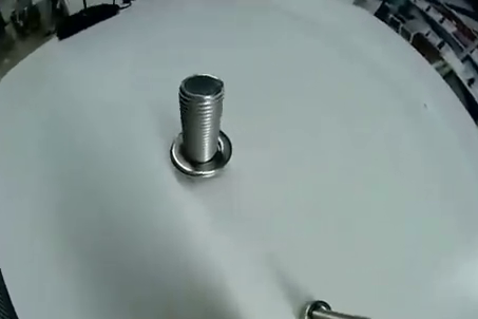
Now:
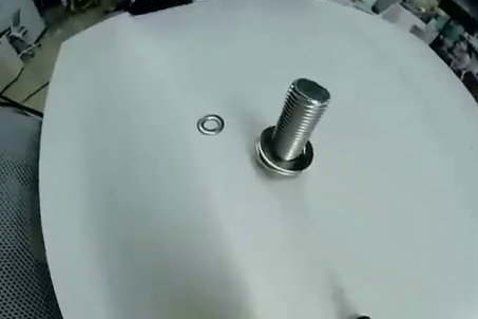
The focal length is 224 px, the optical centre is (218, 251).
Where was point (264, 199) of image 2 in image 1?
[189, 204]
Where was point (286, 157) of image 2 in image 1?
[203, 159]
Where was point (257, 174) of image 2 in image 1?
[179, 181]
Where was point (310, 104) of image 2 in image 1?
[204, 100]
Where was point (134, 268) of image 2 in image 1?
[82, 295]
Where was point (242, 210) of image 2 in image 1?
[169, 220]
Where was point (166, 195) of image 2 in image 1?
[97, 220]
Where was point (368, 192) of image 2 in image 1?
[304, 173]
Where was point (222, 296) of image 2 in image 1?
[164, 307]
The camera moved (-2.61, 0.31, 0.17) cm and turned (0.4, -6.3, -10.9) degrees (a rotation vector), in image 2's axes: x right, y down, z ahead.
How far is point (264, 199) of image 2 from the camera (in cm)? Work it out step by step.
Match in image 1: (189, 204)
Lens distortion: small
Corrected for the turn = (189, 204) rotated by (-0.4, 6.3, 10.9) degrees = (223, 204)
Disparity in x = 223 - 264 = -41 px
Pixels from centre = 223 - 218 = 5 px
Depth = (focal length · move right - pixels from centre · move ahead) / disparity = (224 · (-2.61) - 5 · 0.17) / (-41) = (-584.64 - 0.85) / (-41) = -585.49 / (-41) = 14.3 cm
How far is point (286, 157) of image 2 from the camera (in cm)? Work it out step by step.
Match in image 1: (203, 159)
Lens distortion: too large to triangulate
Depth ≈ 12.0 cm
